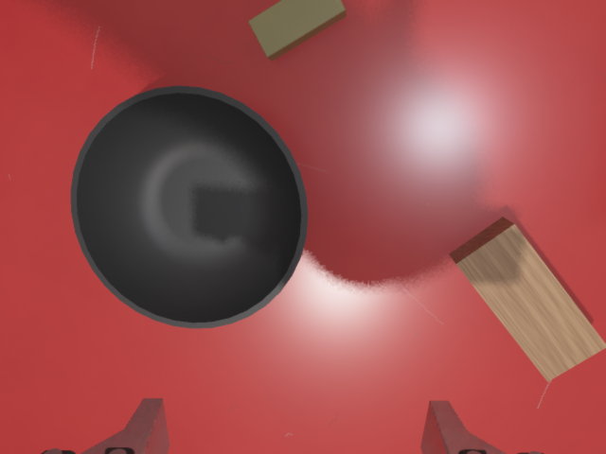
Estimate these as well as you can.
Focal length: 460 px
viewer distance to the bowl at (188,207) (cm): 23.5
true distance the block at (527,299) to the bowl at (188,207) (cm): 16.8
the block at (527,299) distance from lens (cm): 20.9
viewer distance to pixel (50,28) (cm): 22.9
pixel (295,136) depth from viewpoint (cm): 22.5
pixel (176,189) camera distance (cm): 23.4
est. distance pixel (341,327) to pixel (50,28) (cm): 21.0
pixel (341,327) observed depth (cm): 24.2
